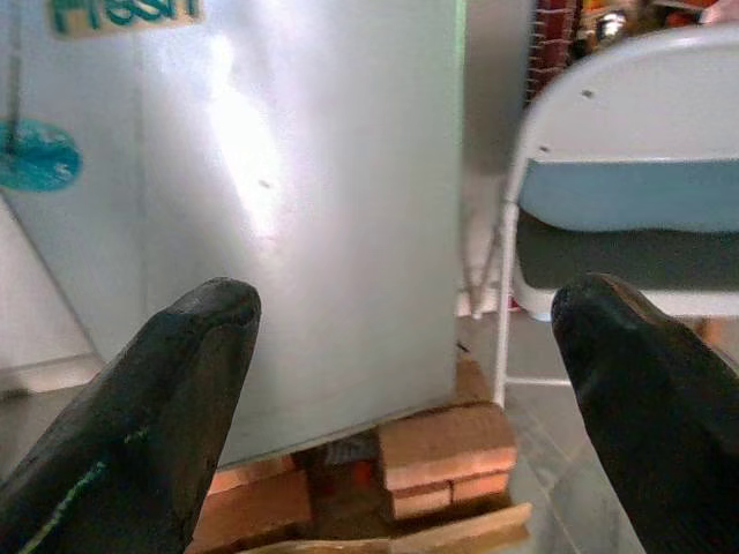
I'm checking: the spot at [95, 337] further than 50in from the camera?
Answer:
No
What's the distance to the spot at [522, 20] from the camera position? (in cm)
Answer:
About 83.9cm
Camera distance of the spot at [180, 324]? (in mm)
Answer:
About 72mm
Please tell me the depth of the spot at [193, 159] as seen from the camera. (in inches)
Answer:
About 16.9in
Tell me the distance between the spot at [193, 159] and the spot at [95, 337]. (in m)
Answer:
About 0.227m
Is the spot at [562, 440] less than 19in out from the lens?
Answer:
No
